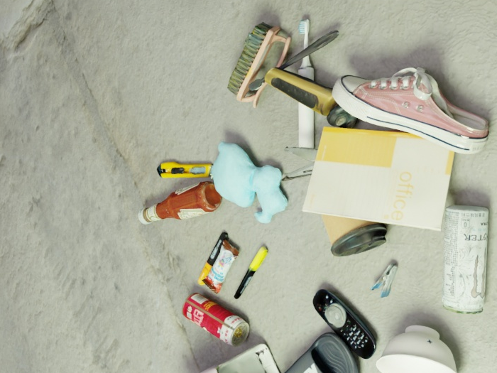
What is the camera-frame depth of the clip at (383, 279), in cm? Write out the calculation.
Edges: (395, 261), (374, 290)
Physical size across the line of sight ≈ 5.7 cm
Size in pixels = √((395 − 374)² + (290 − 261)²) = 36 px
Focal length ≈ 650 px
Depth = focal length × physical size ÷ size in pixels = 650 × 5.7 ÷ 36 = 102.9 cm
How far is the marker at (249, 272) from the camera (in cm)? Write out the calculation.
Edges: (266, 246), (235, 299)
Physical size across the line of sight ≈ 11.2 cm
Size in pixels = √((266 − 235)² + (299 − 246)²) = 61 px
Depth = focal length × physical size ÷ size in pixels = 650 × 11.2 ÷ 61 = 119.3 cm
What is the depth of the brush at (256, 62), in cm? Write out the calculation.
Edges: (276, 26), (243, 102)
Physical size across the line of sight ≈ 14.6 cm
Size in pixels = √((276 − 243)² + (102 − 26)²) = 83 px
Depth = focal length × physical size ÷ size in pixels = 650 × 14.6 ÷ 83 = 114.3 cm
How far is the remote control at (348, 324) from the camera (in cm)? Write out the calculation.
Edges: (317, 291), (374, 352)
Physical size across the line of sight ≈ 13.8 cm
Size in pixels = √((374 − 317)² + (352 − 291)²) = 83 px
Depth = focal length × physical size ÷ size in pixels = 650 × 13.8 ÷ 83 = 108.1 cm
